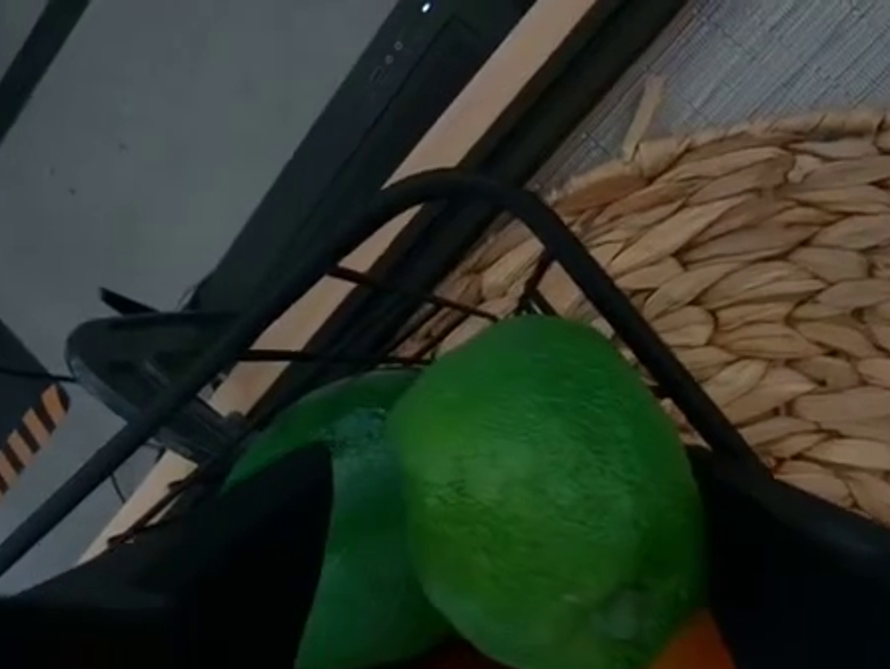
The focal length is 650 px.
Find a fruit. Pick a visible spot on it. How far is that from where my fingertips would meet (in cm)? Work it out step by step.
Where the fingertips would meet: pixel (517, 478), depth ≈ 11.0 cm
Fruit: pixel (553, 498), depth ≈ 8.3 cm
Forward = object depth - fingertip depth = 8.3 - 11.0 = -2.7 cm
Right of the fingertips ≈ 0.2 cm
Down from the fingertips ≈ -0.2 cm
Total distance = √(forward² + right² + down²) = √((-2.7)² + 0.2² + (-0.2)²) = 2.7 cm
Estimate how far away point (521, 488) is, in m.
0.084
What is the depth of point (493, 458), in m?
0.086
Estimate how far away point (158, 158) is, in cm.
119.5
